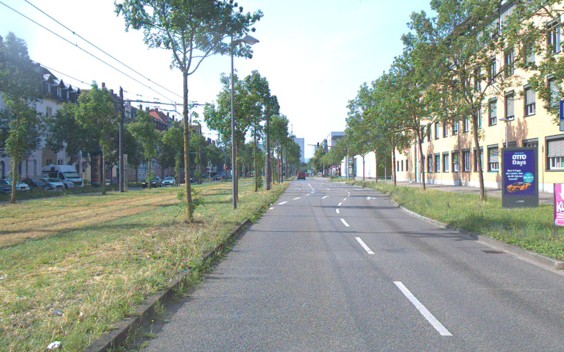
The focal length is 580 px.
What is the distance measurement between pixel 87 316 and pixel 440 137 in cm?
6010

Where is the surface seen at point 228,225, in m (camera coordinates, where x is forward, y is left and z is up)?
(15.45, 1.40, -1.24)

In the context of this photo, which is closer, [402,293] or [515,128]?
[402,293]

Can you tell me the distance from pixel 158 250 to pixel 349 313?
517 cm

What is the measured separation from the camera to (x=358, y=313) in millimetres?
6590

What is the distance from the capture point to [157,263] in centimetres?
918

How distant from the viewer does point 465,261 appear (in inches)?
417

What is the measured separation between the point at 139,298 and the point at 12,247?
25.8 ft

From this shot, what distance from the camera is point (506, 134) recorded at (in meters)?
42.5

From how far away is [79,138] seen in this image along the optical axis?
6642 centimetres

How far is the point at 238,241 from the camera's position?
1329 cm

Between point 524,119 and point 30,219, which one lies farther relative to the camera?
point 524,119

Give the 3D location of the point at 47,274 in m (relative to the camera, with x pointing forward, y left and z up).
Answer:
(8.85, 3.48, -1.39)

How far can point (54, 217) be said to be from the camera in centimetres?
2270

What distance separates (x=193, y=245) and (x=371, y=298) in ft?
15.7

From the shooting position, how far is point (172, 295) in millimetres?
7107

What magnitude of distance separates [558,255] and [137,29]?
38.7 feet

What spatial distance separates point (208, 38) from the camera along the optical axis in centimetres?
1740

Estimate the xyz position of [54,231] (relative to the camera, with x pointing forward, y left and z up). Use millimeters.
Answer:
(16516, 6291, -1462)

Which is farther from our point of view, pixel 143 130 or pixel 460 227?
pixel 143 130

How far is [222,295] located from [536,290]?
4.30 meters

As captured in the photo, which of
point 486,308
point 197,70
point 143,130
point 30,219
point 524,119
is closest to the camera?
point 486,308

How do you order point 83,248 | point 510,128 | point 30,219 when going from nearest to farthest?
point 83,248 → point 30,219 → point 510,128
